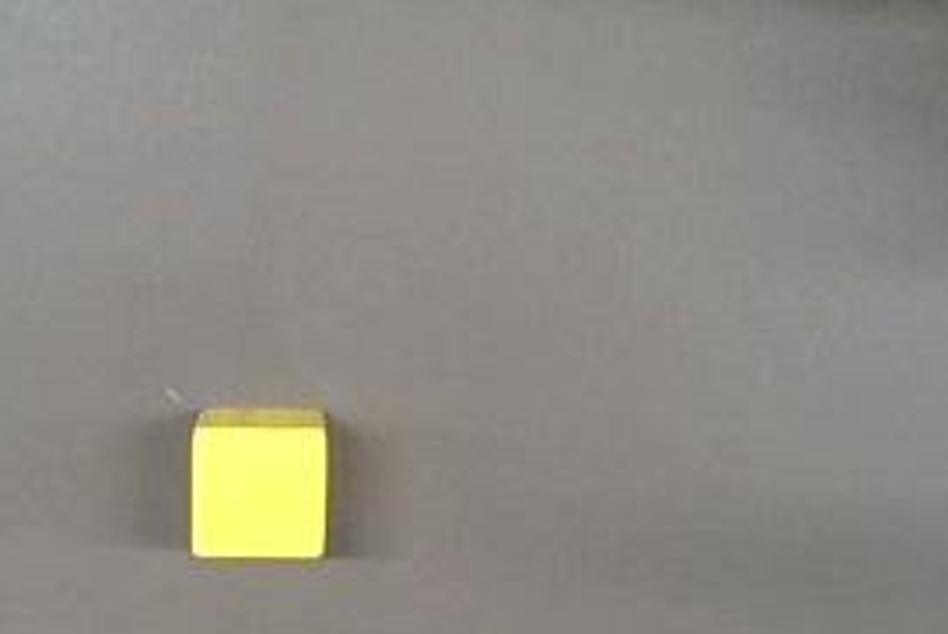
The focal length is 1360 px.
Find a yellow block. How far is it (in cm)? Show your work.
Pixel: (257, 457)
Opposite edges: (194, 483), (327, 483)
Span in the image = 327 − 194 = 133 px
Actual span ≈ 4.9 cm
Depth = focal length × actual span / span in the image = 1360 × 4.9 / 133 = 50.1 cm
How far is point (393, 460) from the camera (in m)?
0.55
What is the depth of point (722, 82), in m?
0.53
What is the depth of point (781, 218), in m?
0.54
